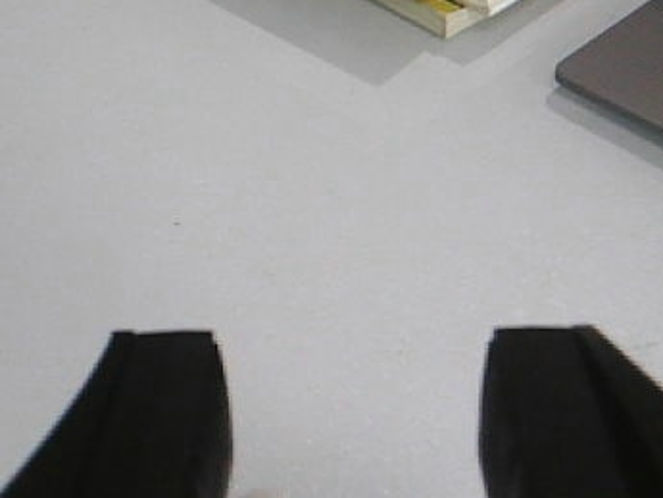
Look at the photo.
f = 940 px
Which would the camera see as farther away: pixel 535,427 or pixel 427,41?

pixel 427,41

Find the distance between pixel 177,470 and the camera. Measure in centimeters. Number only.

9.1

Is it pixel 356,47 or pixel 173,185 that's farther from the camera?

pixel 356,47

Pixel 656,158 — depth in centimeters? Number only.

43.4

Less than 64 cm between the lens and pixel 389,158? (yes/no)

Yes.

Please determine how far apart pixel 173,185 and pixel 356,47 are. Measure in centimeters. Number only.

13.9

